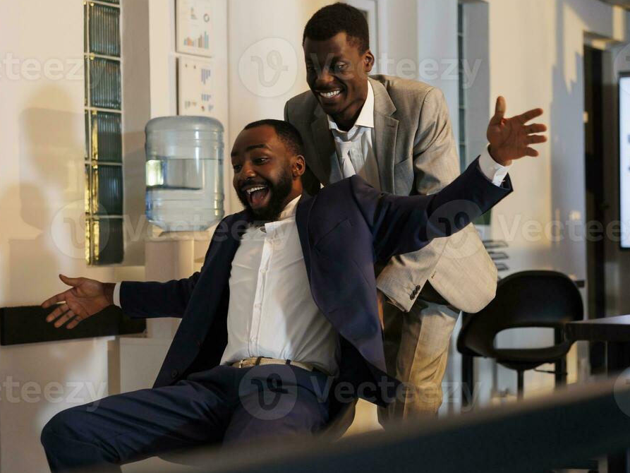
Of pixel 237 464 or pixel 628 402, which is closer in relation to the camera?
pixel 237 464

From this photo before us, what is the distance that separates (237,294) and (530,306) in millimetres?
2404

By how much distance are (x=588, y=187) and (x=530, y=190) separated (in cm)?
129

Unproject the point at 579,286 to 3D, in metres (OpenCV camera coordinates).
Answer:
(1.66, 0.31, 6.46)

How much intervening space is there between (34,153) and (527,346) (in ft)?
12.6

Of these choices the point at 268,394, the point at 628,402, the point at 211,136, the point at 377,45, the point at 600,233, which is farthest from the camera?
the point at 600,233

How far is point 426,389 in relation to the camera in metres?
2.83

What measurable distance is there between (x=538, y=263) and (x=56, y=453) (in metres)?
4.76

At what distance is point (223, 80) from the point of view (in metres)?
4.34

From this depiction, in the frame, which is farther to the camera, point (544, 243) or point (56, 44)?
point (544, 243)

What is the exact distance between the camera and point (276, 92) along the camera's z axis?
14.5 ft

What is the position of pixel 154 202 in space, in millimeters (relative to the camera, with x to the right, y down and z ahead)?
(-620, -130, 3992)

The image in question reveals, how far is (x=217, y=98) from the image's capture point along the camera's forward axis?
4298 mm

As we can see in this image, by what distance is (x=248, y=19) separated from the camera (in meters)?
4.28

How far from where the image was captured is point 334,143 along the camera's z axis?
2.91 meters

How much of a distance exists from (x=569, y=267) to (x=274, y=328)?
4.75m

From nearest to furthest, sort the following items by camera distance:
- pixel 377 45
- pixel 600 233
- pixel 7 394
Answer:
pixel 7 394, pixel 377 45, pixel 600 233

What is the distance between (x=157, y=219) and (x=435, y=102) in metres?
1.55

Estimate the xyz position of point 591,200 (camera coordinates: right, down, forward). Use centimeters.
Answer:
(205, -26, 763)

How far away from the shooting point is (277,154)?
2707mm

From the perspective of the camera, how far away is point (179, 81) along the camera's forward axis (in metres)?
4.13

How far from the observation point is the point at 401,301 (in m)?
2.69

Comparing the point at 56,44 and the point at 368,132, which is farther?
the point at 56,44
